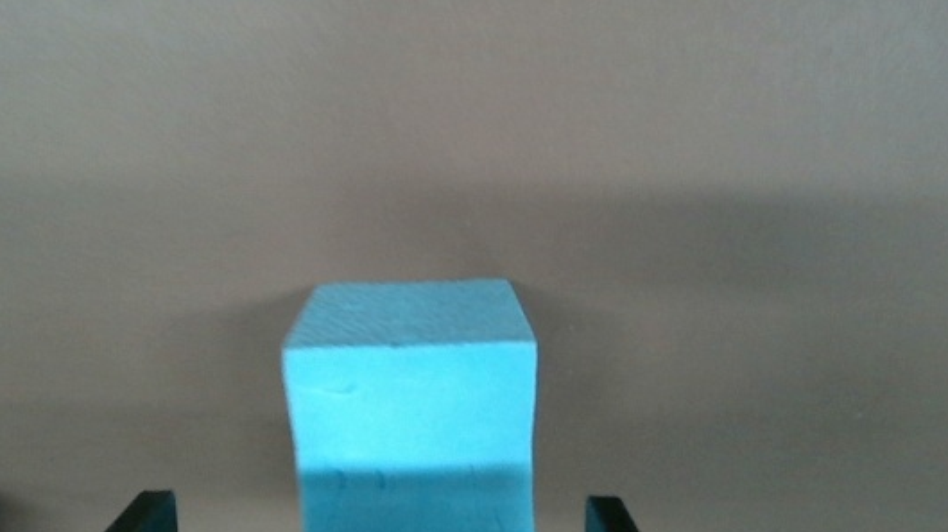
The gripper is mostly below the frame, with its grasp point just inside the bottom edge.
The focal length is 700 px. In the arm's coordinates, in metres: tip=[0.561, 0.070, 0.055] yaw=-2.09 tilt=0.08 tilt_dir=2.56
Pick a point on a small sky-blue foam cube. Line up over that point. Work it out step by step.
Small sky-blue foam cube: at (411, 377)
Spot straight below the gripper: (387, 504)
Offset right in the picture ≈ 0.007 m
Offset up in the picture ≈ 0.033 m
Picture right, in the arm's axes = (cos(yaw), sin(yaw)) = (cos(-2.09), sin(-2.09)) = (-0.496, -0.868)
Picture up, in the arm's axes = (-sin(yaw), cos(yaw)) = (0.868, -0.496)
Move = offset right × picture right + offset up × picture up = 0.007 × (-0.496, -0.868) + 0.033 × (0.868, -0.496) = (0.025, -0.022) m
New position = tip + move = (0.561, 0.070) + (0.025, -0.022) = (0.586, 0.048) m
Length of the move = √(0.025² + (-0.022)²) = 0.033 m
Already lined up (within 0.02 m)? 0.033 ≥ 0.02, so no
